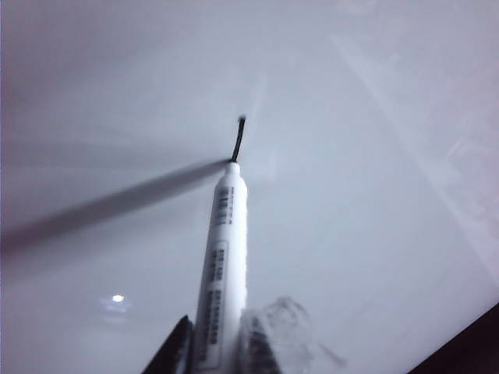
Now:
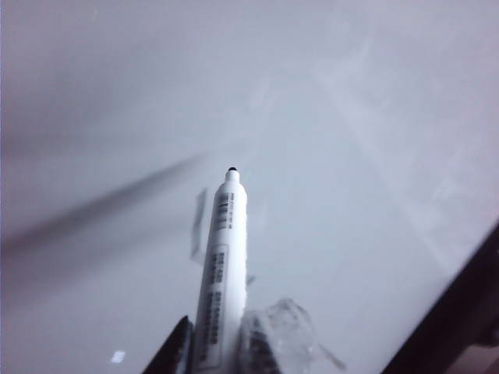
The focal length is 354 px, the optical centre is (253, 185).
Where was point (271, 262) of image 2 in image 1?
[334, 226]
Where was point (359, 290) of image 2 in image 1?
[439, 264]
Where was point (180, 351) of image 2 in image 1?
on the gripper
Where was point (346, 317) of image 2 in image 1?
[413, 295]
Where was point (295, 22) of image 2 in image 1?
out of view
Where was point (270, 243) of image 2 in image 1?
[337, 200]
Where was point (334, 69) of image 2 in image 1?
out of view
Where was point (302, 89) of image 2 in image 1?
out of view
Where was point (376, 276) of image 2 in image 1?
[466, 247]
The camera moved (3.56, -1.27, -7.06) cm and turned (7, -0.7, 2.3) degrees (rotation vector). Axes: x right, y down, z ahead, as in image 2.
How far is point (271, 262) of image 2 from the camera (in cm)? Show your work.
In image 1: (334, 226)
Lens distortion: small
Corrected for the turn = (334, 226) rotated by (-7, 0.7, -2.3) degrees = (343, 267)
Shift in x = 343 - 271 = 72 px
Pixels from centre = 343 - 253 = 90 px
Depth = (focal length × move right - pixels from centre × move ahead) / shift = (354 × 3.56 - 90 × (-7.06)) / 72 = (1260.24 - (-635.4)) / 72 = 1895.64 / 72 = 26.3 cm
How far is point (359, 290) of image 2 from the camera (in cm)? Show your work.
In image 1: (439, 264)
Lens distortion: small
Corrected for the turn = (439, 264) rotated by (-7, 0.7, -2.3) degrees = (455, 304)
Shift in x = 455 - 359 = 96 px
Pixels from centre = 455 - 253 = 202 px
Depth = (focal length × move right - pixels from centre × move ahead) / shift = (354 × 3.56 - 202 × (-7.06)) / 96 = (1260.24 - (-1426.12)) / 96 = 2686.36 / 96 = 28.0 cm
